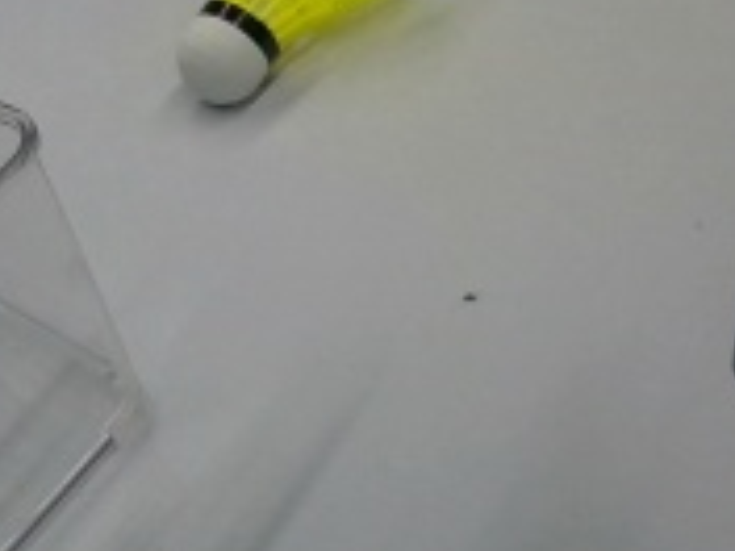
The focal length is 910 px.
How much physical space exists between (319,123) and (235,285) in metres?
0.063

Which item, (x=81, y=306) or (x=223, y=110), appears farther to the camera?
(x=223, y=110)

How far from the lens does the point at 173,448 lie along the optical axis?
0.615 ft

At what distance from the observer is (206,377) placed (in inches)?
7.86

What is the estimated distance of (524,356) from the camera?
0.196 meters

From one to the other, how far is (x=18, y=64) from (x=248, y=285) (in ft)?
0.464

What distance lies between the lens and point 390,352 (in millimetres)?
200

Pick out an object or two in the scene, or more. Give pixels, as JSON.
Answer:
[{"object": "clear plastic tray", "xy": [14, 164]}]

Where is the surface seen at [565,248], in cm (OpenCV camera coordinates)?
(4.5, -0.6, 21.6)

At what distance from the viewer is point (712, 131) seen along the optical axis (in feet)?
0.783

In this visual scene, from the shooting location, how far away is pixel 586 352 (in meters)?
0.196

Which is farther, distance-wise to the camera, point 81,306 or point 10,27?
point 10,27

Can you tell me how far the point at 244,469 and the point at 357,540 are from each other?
2.8 cm

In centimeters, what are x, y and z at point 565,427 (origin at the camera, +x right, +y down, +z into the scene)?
(3.8, 3.0, 18.4)

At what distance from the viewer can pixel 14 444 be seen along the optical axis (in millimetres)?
191

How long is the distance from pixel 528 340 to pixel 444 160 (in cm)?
6.3

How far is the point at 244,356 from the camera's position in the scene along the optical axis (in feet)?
0.665

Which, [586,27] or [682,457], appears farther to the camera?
[586,27]
